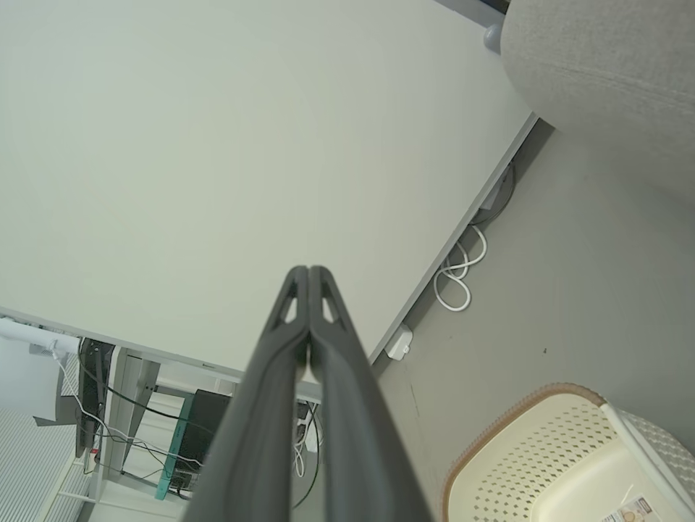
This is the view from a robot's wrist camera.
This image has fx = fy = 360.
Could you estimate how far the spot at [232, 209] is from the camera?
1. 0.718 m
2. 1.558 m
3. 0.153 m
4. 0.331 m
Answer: 1
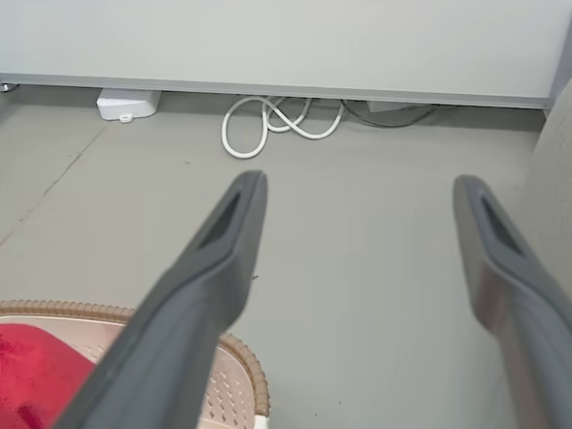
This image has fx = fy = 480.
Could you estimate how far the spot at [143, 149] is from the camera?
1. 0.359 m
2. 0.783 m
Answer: 2
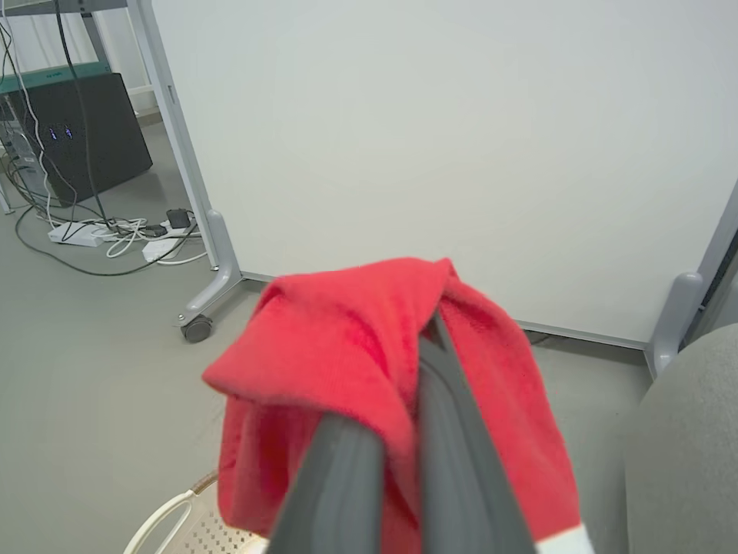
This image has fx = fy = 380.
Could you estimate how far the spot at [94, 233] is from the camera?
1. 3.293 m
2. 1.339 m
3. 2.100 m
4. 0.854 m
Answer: 2
